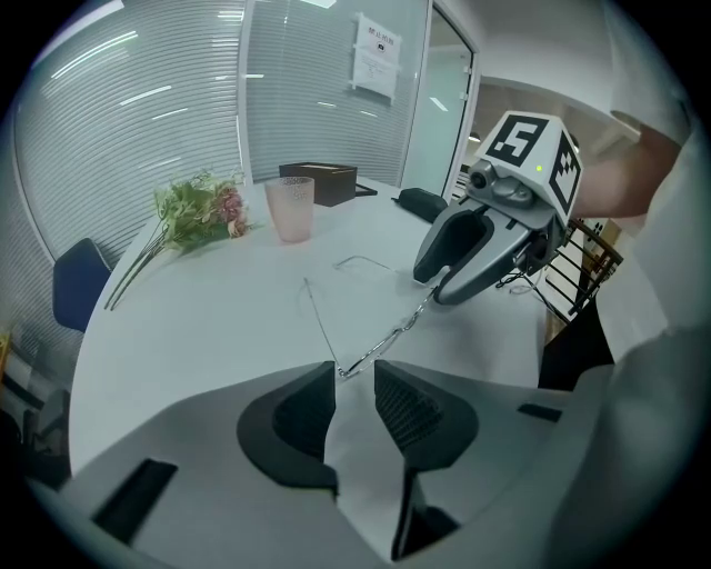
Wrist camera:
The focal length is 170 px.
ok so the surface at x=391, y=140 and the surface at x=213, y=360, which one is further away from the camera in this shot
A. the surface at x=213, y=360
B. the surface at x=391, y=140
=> B
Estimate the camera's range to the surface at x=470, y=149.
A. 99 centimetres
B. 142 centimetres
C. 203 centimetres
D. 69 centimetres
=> C
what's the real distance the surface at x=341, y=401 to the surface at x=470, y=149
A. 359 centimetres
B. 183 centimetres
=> A
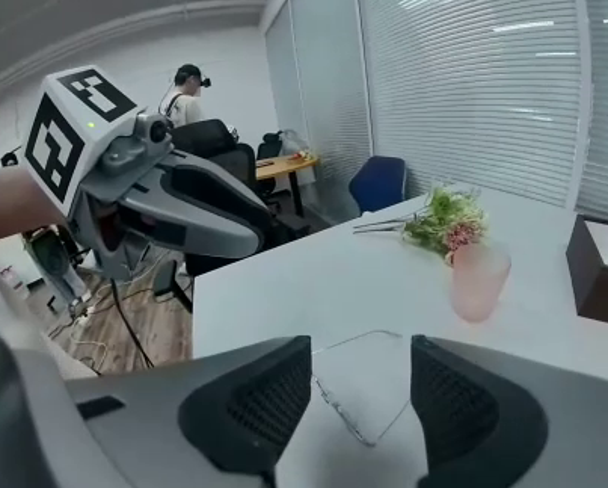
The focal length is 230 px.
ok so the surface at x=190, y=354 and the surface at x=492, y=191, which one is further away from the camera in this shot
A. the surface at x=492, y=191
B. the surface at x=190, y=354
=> B
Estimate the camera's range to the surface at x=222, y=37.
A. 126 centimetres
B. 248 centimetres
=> B
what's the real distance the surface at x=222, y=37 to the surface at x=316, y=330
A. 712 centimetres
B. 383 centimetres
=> B
